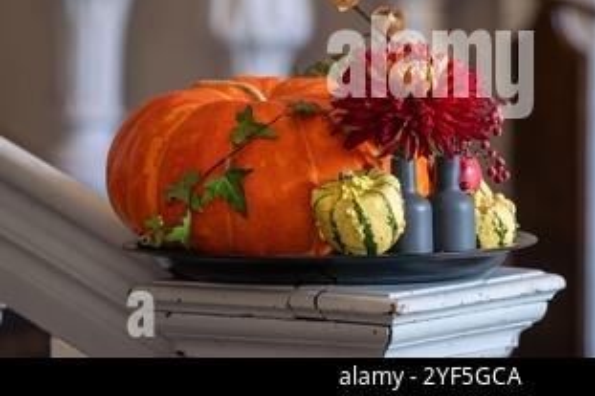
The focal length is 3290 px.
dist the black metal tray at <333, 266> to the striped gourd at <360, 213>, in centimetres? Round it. Around 5 centimetres.
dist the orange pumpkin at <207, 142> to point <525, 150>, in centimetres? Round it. Around 101 centimetres.
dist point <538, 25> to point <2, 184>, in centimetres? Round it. Around 95 centimetres.
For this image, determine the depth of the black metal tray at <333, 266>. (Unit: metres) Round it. Around 2.83 metres.
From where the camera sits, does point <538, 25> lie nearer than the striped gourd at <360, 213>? No.
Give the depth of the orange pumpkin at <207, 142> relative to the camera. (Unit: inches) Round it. Around 116 inches.
